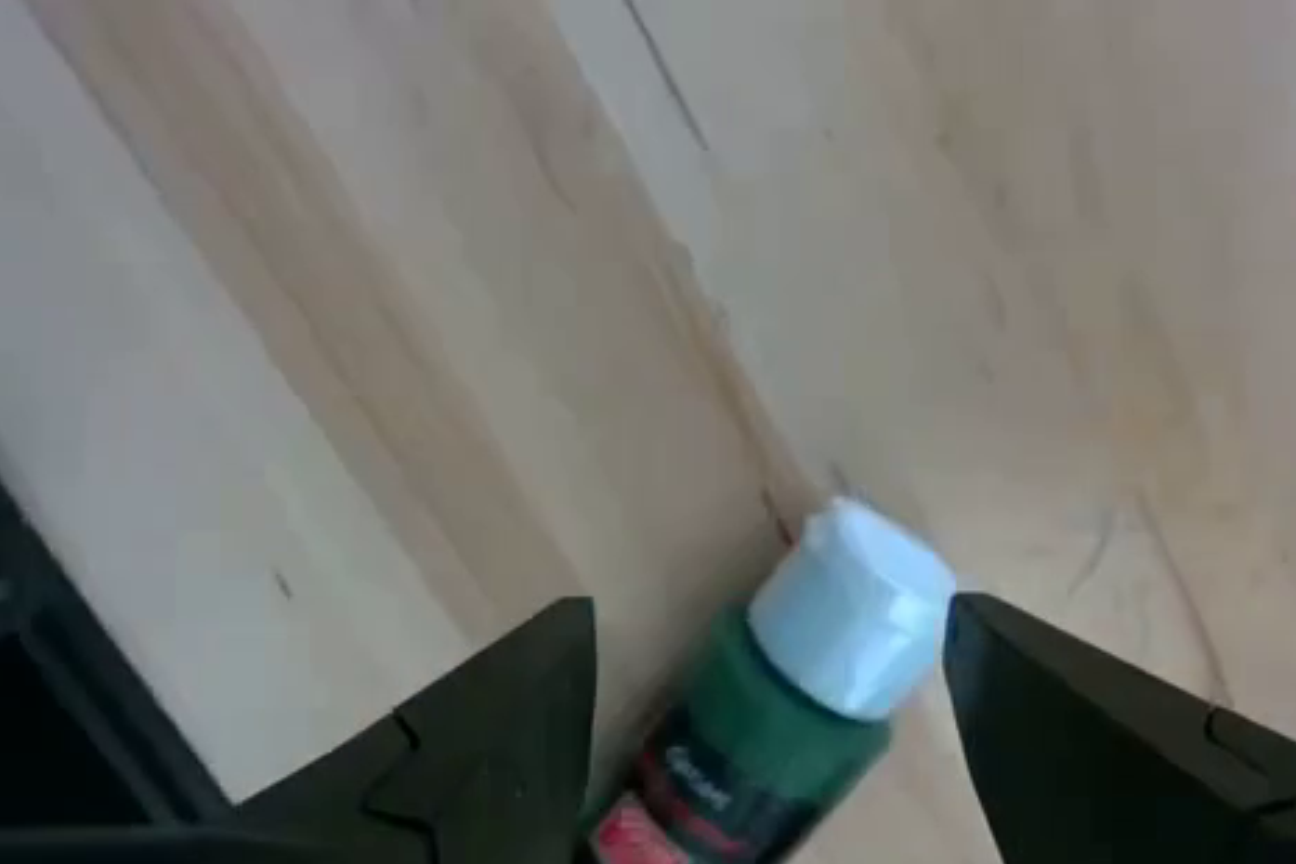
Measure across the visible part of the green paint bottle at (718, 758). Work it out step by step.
Actual span ~ 3.0 cm
Edges: (657, 714), (816, 828)
Span in pixels = sqrt((816 - 657)**2 + (828 - 714)**2) = 196 px
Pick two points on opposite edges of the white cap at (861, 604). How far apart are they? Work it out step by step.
Actual span ~ 2.9 cm
Edges: (803, 689), (911, 533)
Span in pixels = sqrt((911 - 803)**2 + (689 - 533)**2) = 190 px
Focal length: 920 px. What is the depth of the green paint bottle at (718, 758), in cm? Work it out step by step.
Depth = focal length * actual span / span in pixels = 920 * 3.0 / 196 = 14.1 cm
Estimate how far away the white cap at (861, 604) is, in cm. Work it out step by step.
Depth = focal length * actual span / span in pixels = 920 * 2.9 / 190 = 14.0 cm
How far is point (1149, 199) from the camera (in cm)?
12.9
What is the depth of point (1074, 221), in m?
0.13
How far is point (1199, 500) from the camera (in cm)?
13.9
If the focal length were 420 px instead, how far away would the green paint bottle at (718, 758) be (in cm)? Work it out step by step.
Depth = focal length * actual span / span in pixels = 420 * 3.0 / 196 = 6.4 cm
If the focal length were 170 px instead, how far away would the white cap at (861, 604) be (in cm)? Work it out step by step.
Depth = focal length * actual span / span in pixels = 170 * 2.9 / 190 = 2.6 cm
